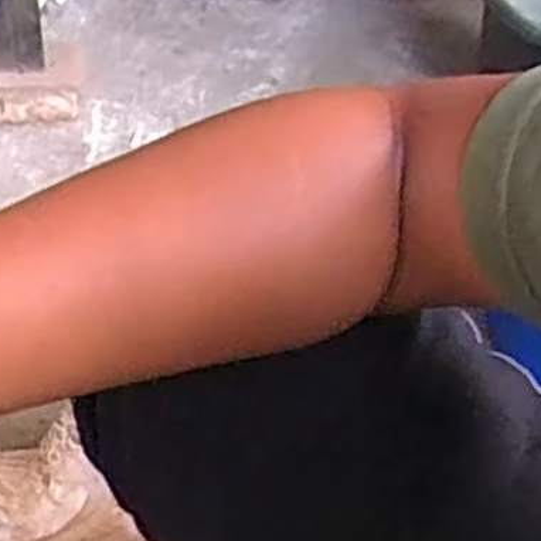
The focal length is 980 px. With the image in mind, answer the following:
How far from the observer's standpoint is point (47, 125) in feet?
3.553

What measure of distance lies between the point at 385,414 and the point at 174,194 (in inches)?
7.03

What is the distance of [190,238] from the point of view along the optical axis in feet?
1.166

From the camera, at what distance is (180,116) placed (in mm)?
1128

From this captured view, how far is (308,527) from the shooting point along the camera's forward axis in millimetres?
487

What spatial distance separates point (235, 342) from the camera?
1.269ft

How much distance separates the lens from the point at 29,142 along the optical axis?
3.511 feet

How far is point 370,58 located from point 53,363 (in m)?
0.929

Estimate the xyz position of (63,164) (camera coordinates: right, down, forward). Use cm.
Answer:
(-22.6, -11.4, 106.5)

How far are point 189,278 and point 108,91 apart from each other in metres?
0.795

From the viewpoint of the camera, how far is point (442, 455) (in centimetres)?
47.6

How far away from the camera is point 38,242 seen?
1.102ft

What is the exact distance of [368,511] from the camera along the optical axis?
48.5 centimetres

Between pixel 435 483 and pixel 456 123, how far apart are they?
7.18 inches

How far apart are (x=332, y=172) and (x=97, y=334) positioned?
0.357ft

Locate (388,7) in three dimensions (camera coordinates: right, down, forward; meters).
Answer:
(0.140, -0.313, 1.221)

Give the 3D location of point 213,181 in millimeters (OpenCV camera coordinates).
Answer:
(-21, -32, 361)
